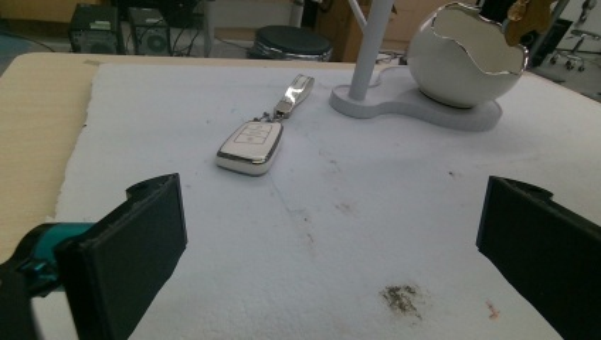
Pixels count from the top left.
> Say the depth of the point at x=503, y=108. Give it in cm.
45.6
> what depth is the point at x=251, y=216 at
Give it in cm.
20.6
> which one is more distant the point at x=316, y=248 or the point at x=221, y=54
point at x=221, y=54
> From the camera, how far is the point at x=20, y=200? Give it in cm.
20.5
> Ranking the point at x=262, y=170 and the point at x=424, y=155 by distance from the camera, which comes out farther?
point at x=424, y=155
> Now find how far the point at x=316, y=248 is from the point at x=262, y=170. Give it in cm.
7.4
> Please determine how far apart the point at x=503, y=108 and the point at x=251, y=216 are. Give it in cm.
43.6
